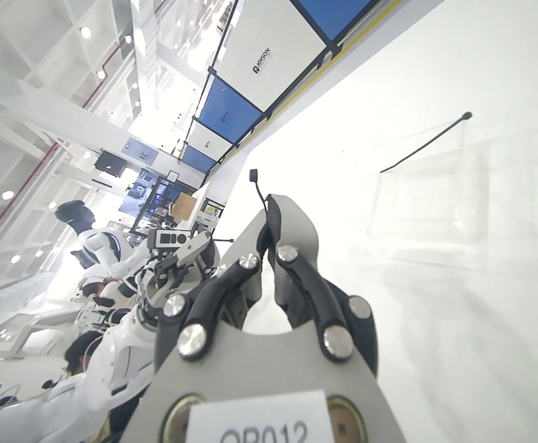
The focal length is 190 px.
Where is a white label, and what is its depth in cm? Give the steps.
Position in the image: (297, 417)
Edge pixels: (189, 416), (328, 416)
Size in the image = 328 - 189 = 139 px
True size ~ 3.2 cm
Distance from the camera = focal length * true size / size in the image = 190 * 3.2 / 139 = 4.4 cm
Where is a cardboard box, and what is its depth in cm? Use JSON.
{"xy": [182, 208], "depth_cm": 169.6}
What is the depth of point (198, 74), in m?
4.611
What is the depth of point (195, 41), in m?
4.531
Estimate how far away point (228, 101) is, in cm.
299.6
